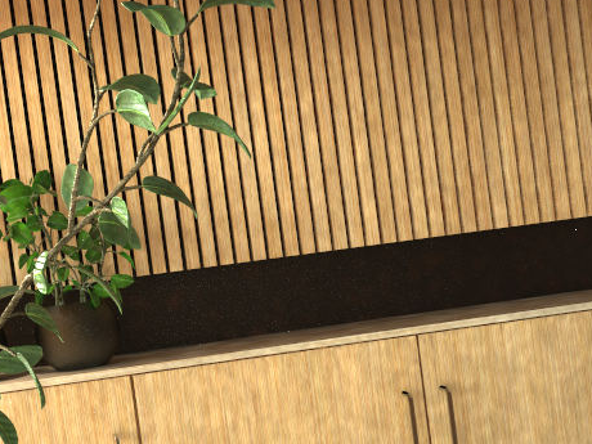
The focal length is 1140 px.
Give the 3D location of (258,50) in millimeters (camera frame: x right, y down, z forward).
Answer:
(-186, -815, 5542)

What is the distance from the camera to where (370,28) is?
19.1ft

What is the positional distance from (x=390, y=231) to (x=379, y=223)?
79mm

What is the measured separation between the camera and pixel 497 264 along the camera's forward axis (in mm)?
5875

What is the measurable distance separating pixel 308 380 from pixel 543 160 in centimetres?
175

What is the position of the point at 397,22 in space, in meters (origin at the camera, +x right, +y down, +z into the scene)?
(0.48, -0.95, 5.63)

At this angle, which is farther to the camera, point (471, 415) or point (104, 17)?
point (104, 17)

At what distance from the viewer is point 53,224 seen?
15.7ft

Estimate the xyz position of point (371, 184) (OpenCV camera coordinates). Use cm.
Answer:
(36, -18, 556)

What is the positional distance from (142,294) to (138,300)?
4 cm

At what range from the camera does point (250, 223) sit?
543 centimetres

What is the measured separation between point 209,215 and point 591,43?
206cm

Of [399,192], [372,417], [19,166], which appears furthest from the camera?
[399,192]

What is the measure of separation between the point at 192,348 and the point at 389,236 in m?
1.09

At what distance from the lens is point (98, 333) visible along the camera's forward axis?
4.81 meters

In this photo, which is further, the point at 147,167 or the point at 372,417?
the point at 147,167

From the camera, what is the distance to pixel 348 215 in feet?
18.1

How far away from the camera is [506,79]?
5.77 meters

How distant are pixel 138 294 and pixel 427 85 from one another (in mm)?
1729

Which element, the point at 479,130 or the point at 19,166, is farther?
the point at 479,130

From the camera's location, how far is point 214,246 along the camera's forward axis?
539 centimetres

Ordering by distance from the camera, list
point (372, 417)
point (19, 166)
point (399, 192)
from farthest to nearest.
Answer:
point (399, 192)
point (19, 166)
point (372, 417)

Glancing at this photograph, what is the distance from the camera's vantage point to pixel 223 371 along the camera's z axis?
15.6 feet
